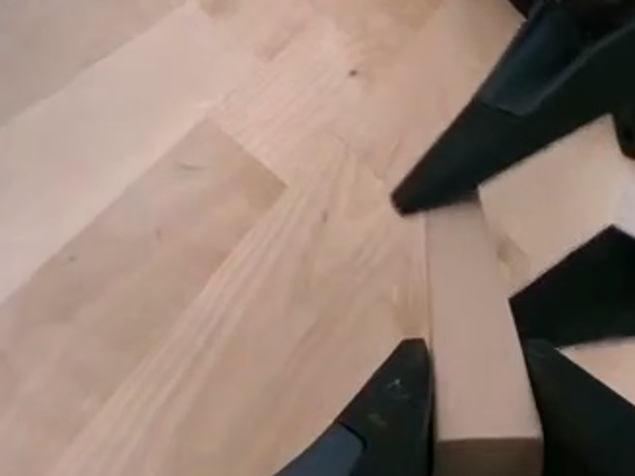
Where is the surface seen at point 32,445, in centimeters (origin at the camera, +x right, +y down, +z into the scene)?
(-9.0, 6.7, 21.3)

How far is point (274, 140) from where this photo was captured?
31.3 centimetres

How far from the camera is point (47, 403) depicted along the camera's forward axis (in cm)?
22.0

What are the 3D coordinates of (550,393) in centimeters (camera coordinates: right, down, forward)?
(3.0, 2.0, 7.8)

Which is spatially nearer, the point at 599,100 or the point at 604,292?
the point at 599,100

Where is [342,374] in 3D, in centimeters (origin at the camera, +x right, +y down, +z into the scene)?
(1.2, 5.9, 27.4)

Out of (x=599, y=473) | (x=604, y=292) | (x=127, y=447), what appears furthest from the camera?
(x=127, y=447)

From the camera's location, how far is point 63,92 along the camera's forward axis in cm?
27.3

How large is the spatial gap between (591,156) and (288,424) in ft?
1.04

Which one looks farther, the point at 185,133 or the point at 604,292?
the point at 185,133

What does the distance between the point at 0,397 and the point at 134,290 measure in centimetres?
5.7

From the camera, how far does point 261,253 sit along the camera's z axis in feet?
0.93

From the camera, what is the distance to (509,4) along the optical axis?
477mm

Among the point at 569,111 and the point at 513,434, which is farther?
the point at 569,111

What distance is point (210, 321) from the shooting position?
25.8 cm

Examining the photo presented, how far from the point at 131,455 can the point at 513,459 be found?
0.18 meters

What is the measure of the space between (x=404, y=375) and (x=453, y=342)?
0.041 feet

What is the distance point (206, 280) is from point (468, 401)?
194 mm

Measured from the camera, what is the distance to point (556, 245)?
38.2 cm

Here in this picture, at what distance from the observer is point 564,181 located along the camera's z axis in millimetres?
414

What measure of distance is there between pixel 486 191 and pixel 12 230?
0.815 ft

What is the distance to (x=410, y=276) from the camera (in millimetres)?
315

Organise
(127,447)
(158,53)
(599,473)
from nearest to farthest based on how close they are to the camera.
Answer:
(599,473), (127,447), (158,53)
